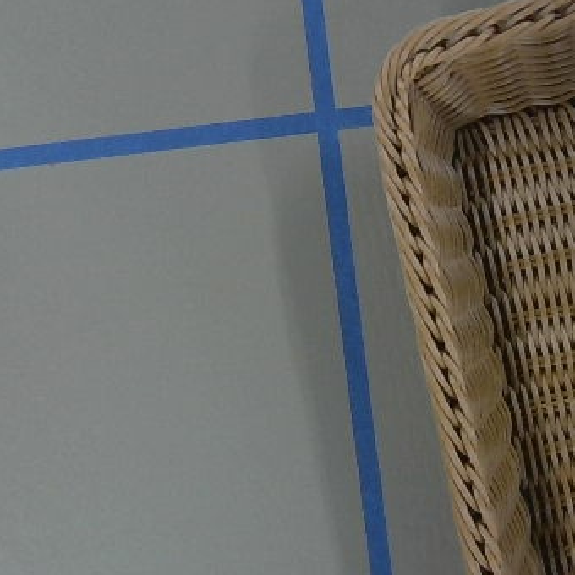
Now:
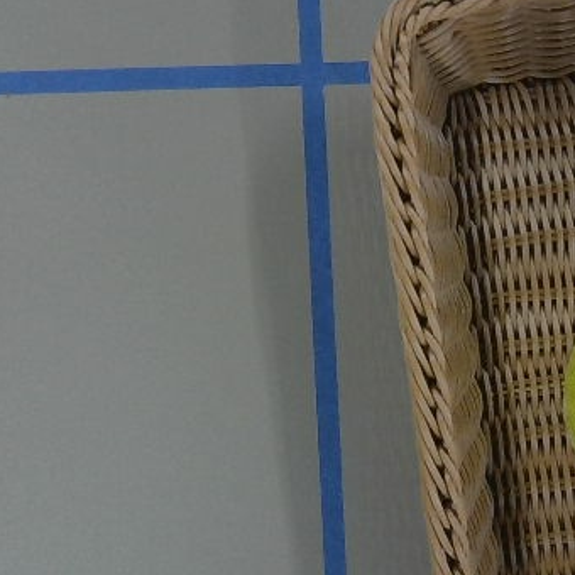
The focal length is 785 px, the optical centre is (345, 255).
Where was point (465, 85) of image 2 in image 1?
[470, 119]
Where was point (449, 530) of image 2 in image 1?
[481, 543]
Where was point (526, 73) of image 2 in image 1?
[528, 102]
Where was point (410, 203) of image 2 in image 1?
[419, 236]
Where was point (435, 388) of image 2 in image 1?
[457, 408]
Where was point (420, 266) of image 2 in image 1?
[434, 294]
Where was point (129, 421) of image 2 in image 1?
[180, 457]
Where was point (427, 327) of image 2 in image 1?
[444, 351]
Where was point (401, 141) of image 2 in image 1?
[406, 179]
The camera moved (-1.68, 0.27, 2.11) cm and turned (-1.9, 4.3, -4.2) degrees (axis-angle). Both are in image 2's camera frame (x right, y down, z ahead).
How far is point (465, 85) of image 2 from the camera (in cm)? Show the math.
Same point in image 1: (470, 119)
Lens distortion: small
Corrected for the turn = (470, 119) rotated by (1.9, -4.3, 4.2) degrees = (421, 101)
Disparity in x = 421 - 465 = -44 px
Pixels from centre = 421 - 345 = 76 px
Depth = (focal length * move right - pixels from centre * move ahead) / disparity = (785 * (-1.68) - 76 * 2.11) / (-44) = (-1318.8 - 160.36) / (-44) = -1479.16 / (-44) = 33.6 cm
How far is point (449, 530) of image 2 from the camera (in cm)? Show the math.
Same point in image 1: (481, 543)
Lens distortion: small
Corrected for the turn = (481, 543) rotated by (1.9, -4.3, 4.2) degrees = (400, 518)
Disparity in x = 400 - 449 = -49 px
Pixels from centre = 400 - 345 = 55 px
Depth = (focal length * move right - pixels from centre * move ahead) / disparity = (785 * (-1.68) - 55 * 2.11) / (-49) = (-1318.8 - 116.05) / (-49) = -1434.85 / (-49) = 29.3 cm
